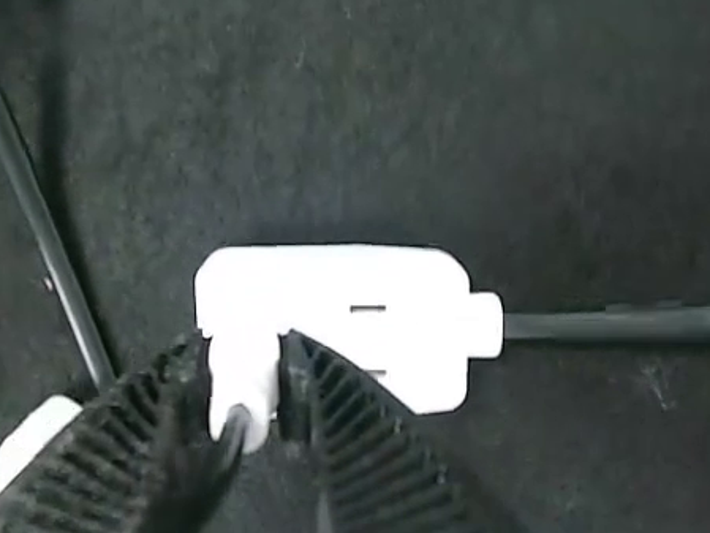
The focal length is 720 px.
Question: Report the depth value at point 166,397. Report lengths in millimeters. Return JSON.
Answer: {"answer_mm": 107}

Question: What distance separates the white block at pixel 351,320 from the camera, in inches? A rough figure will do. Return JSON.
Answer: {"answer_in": 5}

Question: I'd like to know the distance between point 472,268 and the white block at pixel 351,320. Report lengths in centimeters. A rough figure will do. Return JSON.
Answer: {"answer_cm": 3}

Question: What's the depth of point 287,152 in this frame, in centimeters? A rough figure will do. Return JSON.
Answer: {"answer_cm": 13}

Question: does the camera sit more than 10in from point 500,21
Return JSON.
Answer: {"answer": false}

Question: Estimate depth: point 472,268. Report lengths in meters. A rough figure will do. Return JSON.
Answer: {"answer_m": 0.14}

